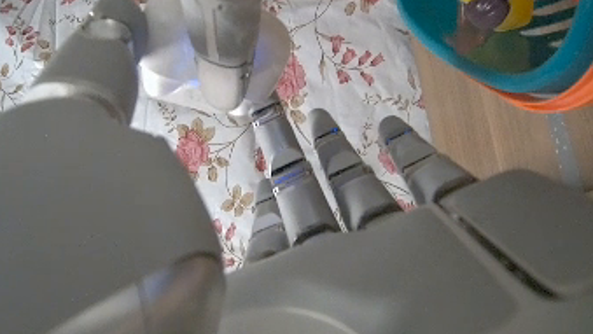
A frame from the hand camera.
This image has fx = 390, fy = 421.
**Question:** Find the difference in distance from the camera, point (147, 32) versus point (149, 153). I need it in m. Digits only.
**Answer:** 0.062

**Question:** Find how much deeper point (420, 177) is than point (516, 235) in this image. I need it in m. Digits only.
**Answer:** 0.050

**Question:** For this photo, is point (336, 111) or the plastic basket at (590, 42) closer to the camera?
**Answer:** plastic basket at (590, 42)

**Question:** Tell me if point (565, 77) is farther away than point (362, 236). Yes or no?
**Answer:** yes

